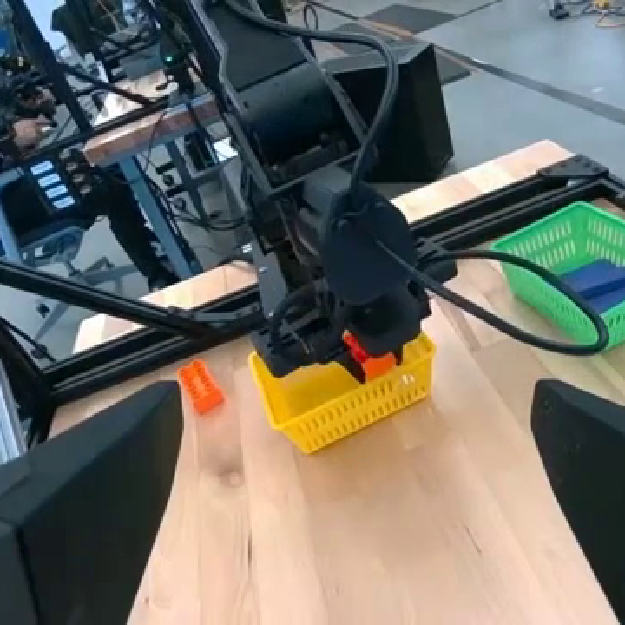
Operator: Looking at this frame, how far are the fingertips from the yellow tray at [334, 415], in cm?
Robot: 37.4 centimetres.
